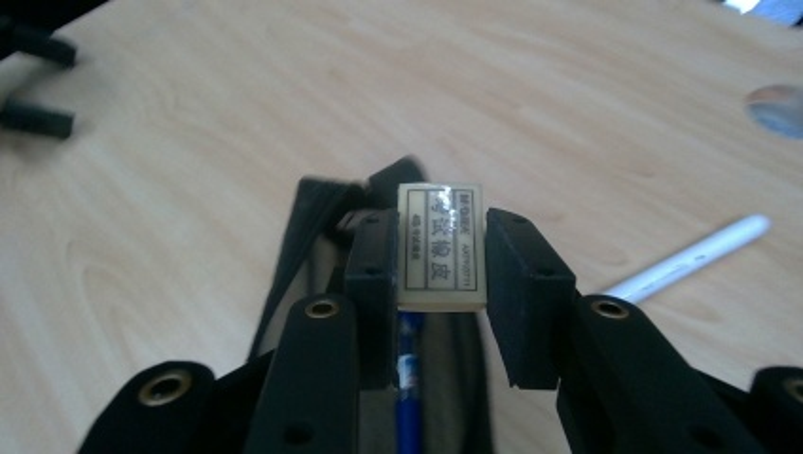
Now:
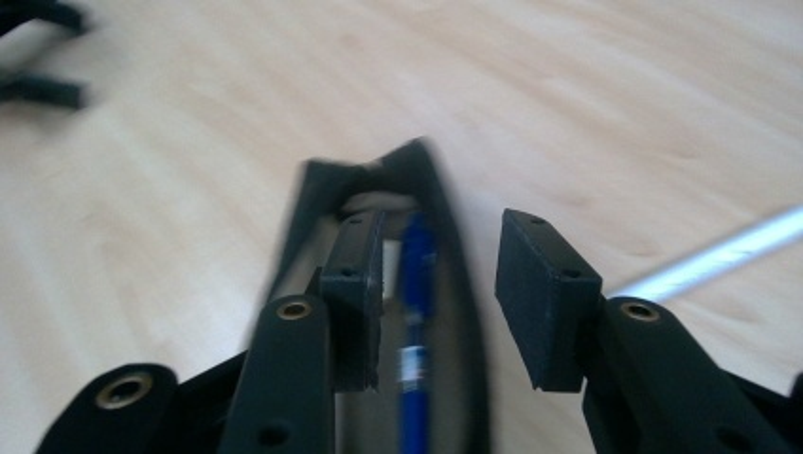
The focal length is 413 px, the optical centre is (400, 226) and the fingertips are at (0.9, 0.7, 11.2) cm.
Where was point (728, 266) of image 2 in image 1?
[687, 270]
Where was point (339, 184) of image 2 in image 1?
[335, 201]
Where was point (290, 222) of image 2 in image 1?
[290, 237]
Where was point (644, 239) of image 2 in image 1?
[614, 249]
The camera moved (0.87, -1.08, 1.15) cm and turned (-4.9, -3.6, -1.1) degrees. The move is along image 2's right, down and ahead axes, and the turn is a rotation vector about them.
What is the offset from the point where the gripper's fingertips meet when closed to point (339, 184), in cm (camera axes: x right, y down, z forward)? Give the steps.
In image 1: (335, 201)
Lens distortion: small
Without the rotation = (335, 201) rotated by (4.9, 3.6, 1.1) degrees = (362, 165)
Shift in x = 362 - 339 = 23 px
Pixels from centre = 362 - 400 = -38 px
Depth = (focal length · move right - pixels from centre · move ahead) / shift = (413 · 0.87 - (-38) · 1.15) / 23 = (359.31 - (-43.7)) / 23 = 403.01 / 23 = 17.5 cm
Right of the camera = (x - centre x) · depth / focal length = (339 - 400) · 17.5 / 413 = -2.6 cm
Down from the camera = (y - centre y) · depth / focal length = (184 - 226) · 17.5 / 413 = -1.8 cm
From the fingertips = (right, down, depth) - fingertips = (-2.6, -1.8, 17.5) - (0.9, 0.7, 11.2) = (-3.5, -2.5, 6.3) cm
Is that point where the fingertips would close? no
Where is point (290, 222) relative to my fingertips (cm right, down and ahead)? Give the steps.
In image 1: (290, 237)
Lens distortion: small
Without the rotation = (290, 237) rotated by (4.9, 3.6, 1.1) degrees = (317, 200)
Shift in x = 317 - 290 = 27 px
Pixels from centre = 317 - 400 = -83 px
Depth = (focal length · move right - pixels from centre · move ahead) / shift = (413 · 0.87 - (-83) · 1.15) / 27 = (359.31 - (-95.45)) / 27 = 454.76 / 27 = 16.8 cm
Right of the camera = (x - centre x) · depth / focal length = (290 - 400) · 16.8 / 413 = -4.5 cm
Down from the camera = (y - centre y) · depth / focal length = (222 - 226) · 16.8 / 413 = -0.2 cm
From the fingertips = (right, down, depth) - fingertips = (-4.5, -0.2, 16.8) - (0.9, 0.7, 11.2) = (-5.4, -0.9, 5.6) cm
Is that point where the fingertips would close? no
